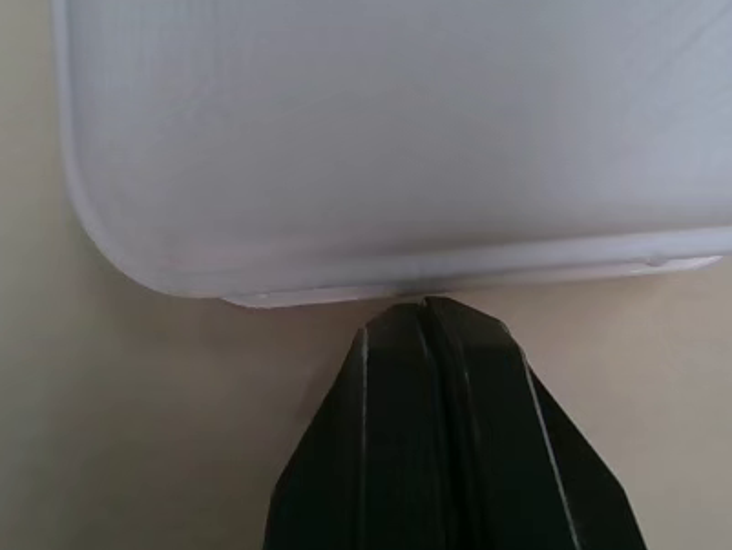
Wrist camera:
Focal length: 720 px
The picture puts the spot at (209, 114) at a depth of 90 mm.
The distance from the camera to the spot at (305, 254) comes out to 87 mm.
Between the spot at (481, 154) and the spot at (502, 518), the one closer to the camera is the spot at (502, 518).
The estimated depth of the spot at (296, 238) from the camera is 87 mm.
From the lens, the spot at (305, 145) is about 90 mm away.
